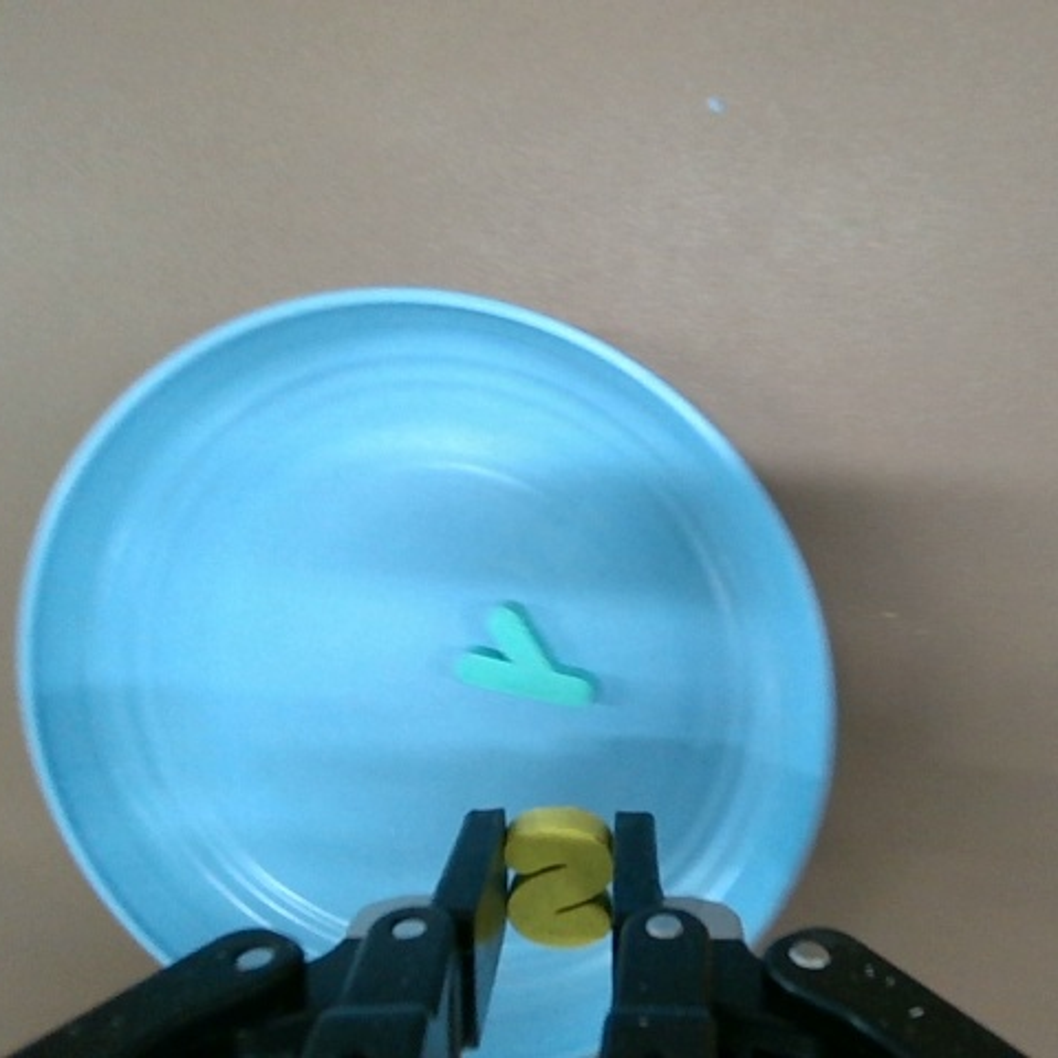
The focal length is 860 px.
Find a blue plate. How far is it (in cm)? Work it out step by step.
Pixel: (380, 505)
Edges: (19, 636), (814, 600)
Span in pixels = √((814 − 19)² + (636 − 600)²) = 796 px
Physical span ≈ 19.0 cm
Distance = focal length × physical span / span in pixels = 860 × 19.0 / 796 = 20.5 cm
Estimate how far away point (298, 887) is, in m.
0.230
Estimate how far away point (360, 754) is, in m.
0.223
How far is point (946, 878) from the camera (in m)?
0.226
